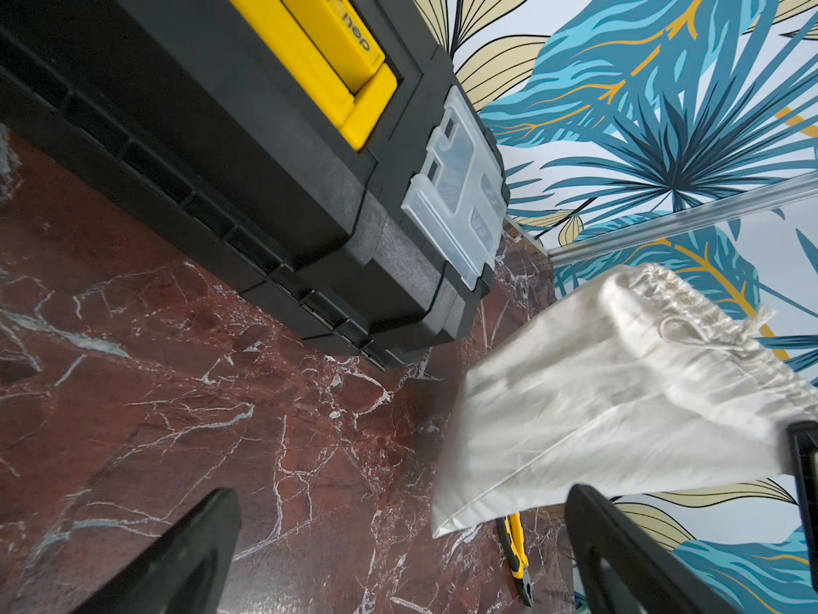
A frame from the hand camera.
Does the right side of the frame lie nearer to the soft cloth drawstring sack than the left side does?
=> Yes
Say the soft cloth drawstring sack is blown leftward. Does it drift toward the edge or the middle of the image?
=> The middle
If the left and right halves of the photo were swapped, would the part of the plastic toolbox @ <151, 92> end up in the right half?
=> Yes
